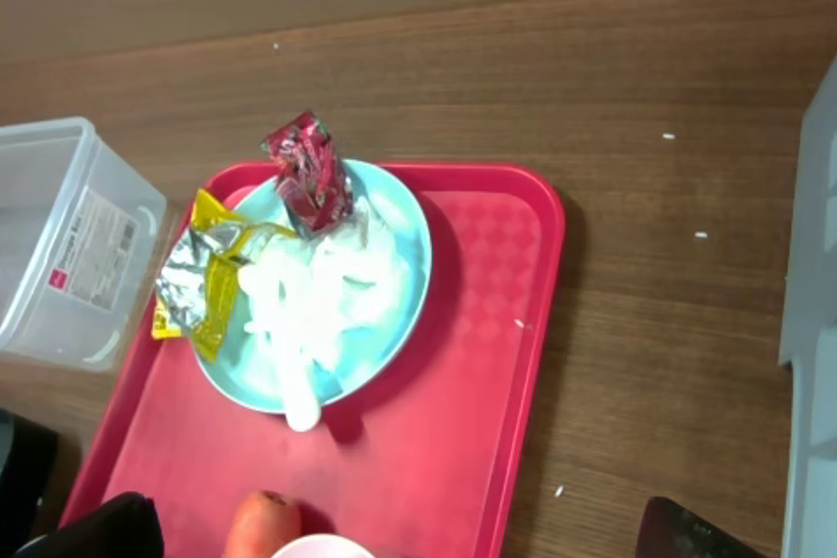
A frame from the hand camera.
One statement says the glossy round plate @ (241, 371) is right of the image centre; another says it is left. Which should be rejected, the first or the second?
the first
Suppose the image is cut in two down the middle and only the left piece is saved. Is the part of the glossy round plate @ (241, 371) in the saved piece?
yes
